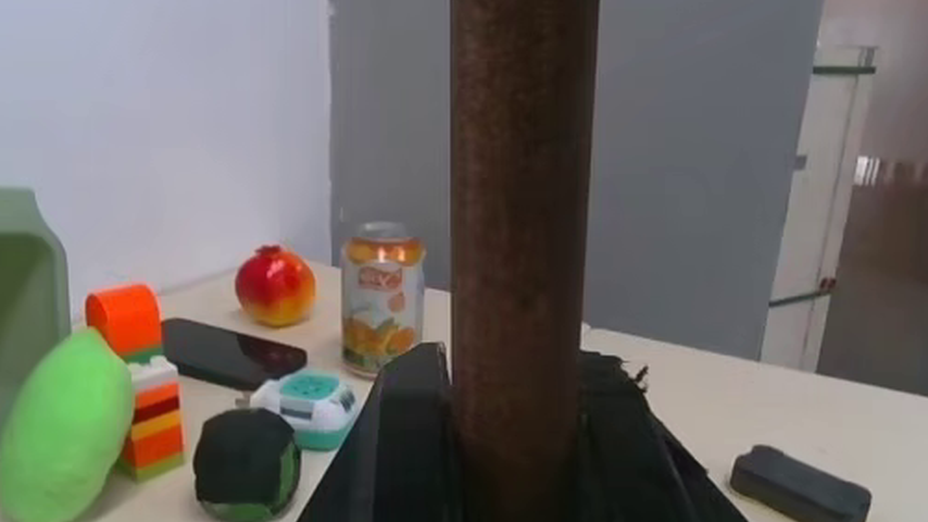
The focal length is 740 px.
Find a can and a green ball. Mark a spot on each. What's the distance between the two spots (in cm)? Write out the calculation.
Can: at (380, 258), depth ~ 53.7 cm
Green ball: at (67, 426), depth ~ 36.6 cm
Gap in the image plane ~ 17.5 cm
Depth gap = 53.7 - 36.6 = 17.1 cm
Total distance = sqrt(gap in the image plane**2 + depth gap**2) = sqrt(17.5**2 + 17.1**2) = 24.5 cm
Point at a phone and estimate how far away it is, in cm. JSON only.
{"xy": [195, 360], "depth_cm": 56.8}
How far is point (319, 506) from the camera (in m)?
0.07
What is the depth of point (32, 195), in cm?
43.1
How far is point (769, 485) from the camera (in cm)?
42.8
